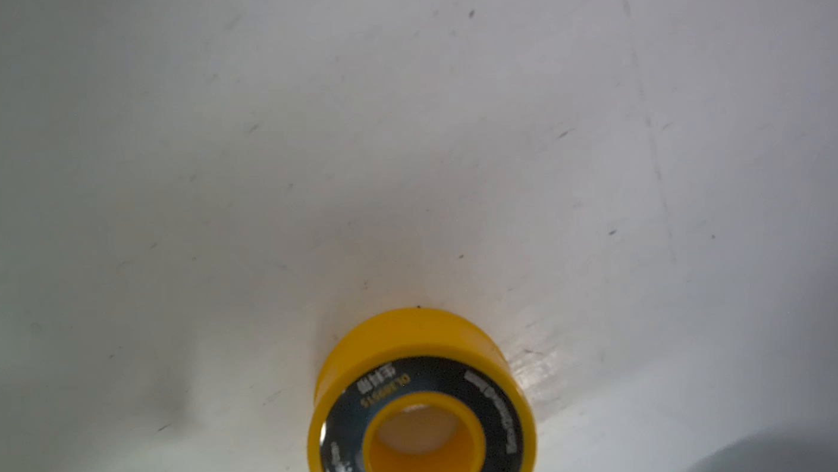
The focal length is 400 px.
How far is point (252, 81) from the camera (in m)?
0.088
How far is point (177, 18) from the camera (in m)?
0.085
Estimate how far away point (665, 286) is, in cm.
9.9
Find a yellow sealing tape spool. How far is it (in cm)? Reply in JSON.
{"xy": [424, 433], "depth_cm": 10.8}
